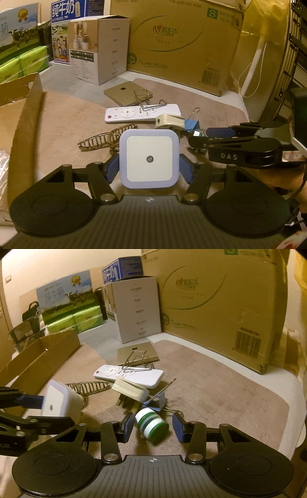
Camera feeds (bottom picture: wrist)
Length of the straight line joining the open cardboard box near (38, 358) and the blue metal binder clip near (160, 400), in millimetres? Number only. 304
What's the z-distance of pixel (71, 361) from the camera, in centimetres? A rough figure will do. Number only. 36
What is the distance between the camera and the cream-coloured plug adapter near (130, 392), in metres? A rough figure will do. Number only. 0.19
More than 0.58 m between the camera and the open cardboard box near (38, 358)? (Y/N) N
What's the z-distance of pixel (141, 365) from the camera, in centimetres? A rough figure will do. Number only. 30
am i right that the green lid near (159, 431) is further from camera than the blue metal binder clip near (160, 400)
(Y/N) N
